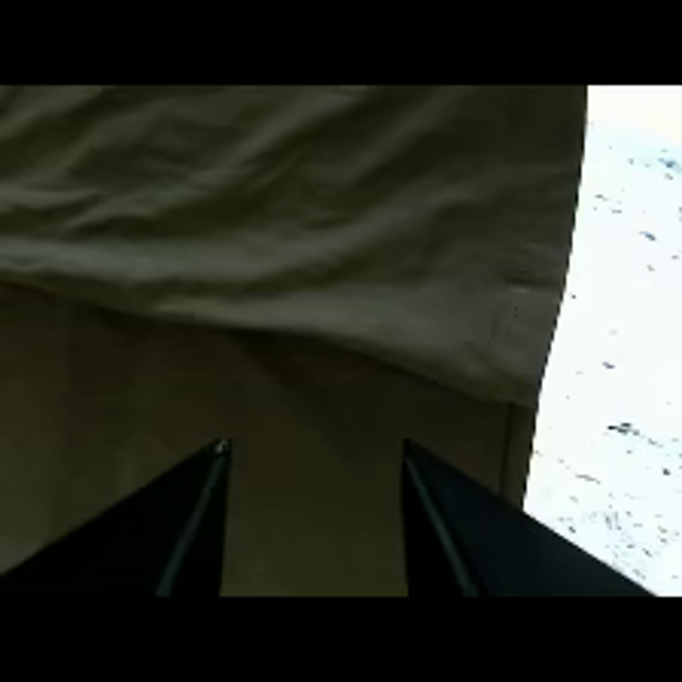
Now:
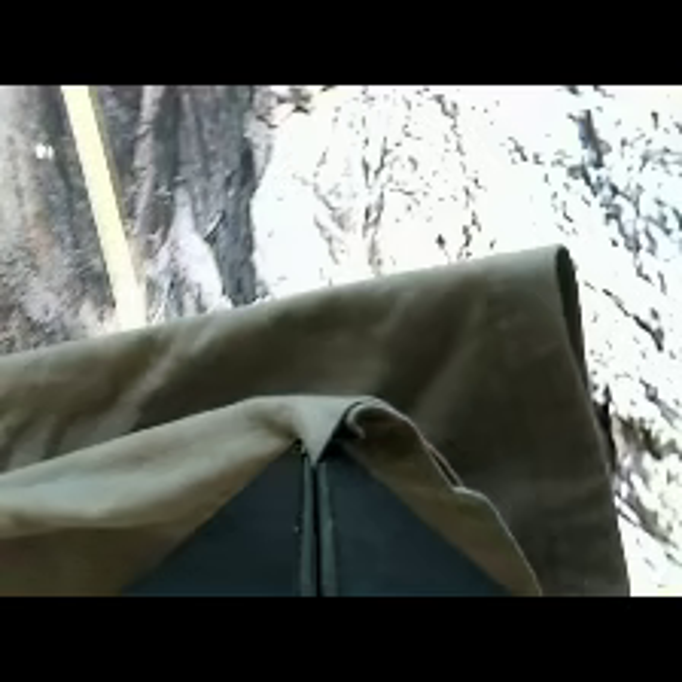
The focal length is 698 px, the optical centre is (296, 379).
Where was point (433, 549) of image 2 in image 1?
on the gripper
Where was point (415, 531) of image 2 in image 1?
on the gripper
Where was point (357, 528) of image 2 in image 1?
on the gripper
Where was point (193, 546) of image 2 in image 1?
on the gripper
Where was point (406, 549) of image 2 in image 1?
on the gripper
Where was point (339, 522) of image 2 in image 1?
on the gripper
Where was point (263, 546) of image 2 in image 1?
on the gripper
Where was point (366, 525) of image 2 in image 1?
on the gripper
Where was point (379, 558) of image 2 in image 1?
on the gripper
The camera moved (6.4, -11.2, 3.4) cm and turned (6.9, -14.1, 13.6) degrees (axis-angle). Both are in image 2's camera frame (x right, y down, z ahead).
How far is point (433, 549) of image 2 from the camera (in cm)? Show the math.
Same point in image 1: it moves with the camera, so can't triangulate
Depth ≈ 11.1 cm
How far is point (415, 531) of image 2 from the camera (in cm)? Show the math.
Same point in image 1: it moves with the camera, so can't triangulate
Depth ≈ 11.7 cm
